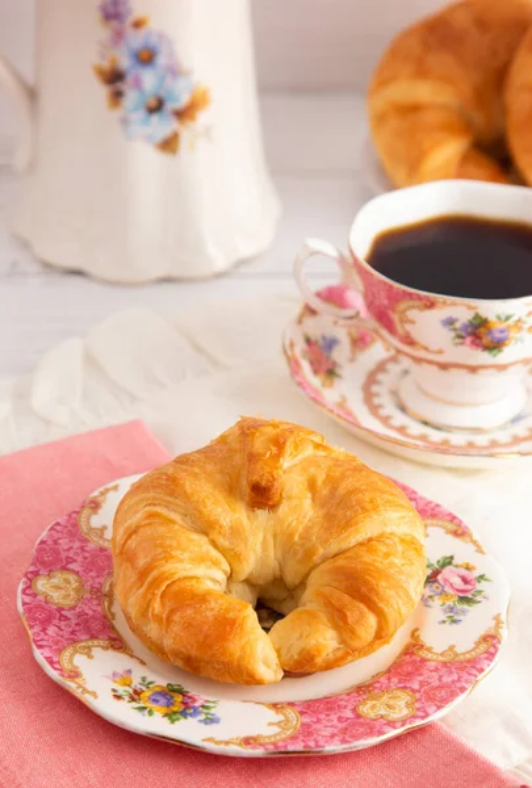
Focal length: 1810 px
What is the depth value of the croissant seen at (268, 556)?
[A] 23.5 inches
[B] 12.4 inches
[A] 23.5 inches

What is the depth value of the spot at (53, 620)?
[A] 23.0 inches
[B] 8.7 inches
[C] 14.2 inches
[A] 23.0 inches

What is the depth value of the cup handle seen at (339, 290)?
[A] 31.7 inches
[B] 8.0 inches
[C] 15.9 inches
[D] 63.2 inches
[A] 31.7 inches

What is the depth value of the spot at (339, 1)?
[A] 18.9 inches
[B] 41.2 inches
[B] 41.2 inches

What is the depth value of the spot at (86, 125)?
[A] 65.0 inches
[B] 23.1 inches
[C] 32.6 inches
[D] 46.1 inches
[C] 32.6 inches

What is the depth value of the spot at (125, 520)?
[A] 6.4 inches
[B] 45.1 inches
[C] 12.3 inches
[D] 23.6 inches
[D] 23.6 inches

